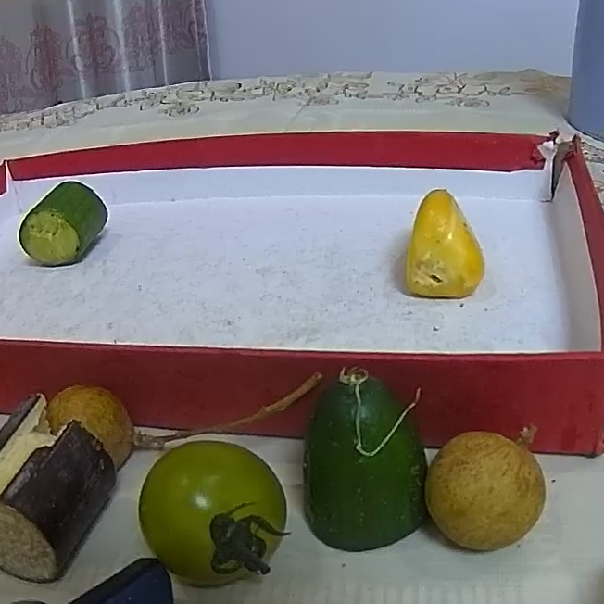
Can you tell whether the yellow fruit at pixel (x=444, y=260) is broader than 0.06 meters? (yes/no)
No
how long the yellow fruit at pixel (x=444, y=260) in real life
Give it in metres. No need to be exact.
0.04
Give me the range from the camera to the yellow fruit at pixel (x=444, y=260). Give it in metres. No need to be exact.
0.25
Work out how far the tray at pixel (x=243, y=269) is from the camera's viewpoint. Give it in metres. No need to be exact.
0.28
